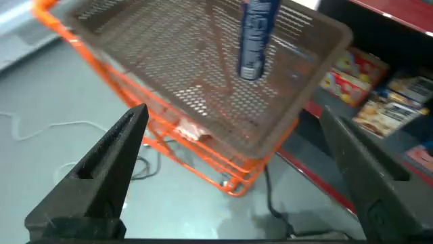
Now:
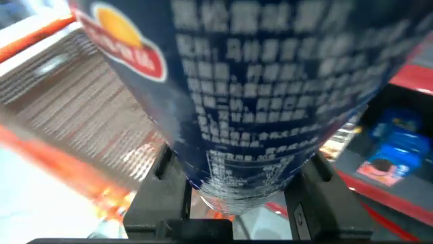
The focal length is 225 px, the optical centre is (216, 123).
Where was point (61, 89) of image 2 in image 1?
[141, 26]
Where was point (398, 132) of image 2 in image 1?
out of view
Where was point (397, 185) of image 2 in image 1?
out of view
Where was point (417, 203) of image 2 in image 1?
out of view
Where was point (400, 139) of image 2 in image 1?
out of view
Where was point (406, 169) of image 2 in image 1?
out of view
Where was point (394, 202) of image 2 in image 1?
out of view
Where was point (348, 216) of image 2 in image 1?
on the gripper
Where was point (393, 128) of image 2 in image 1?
out of view
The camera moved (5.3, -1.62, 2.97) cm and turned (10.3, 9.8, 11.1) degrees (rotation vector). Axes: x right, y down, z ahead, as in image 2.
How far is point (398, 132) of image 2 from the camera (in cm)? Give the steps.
In image 1: out of view, so can't triangulate
Depth by eye ≈ 61.5 cm
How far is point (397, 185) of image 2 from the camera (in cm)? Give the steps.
In image 1: out of view, so can't triangulate
Depth by eye ≈ 72.0 cm
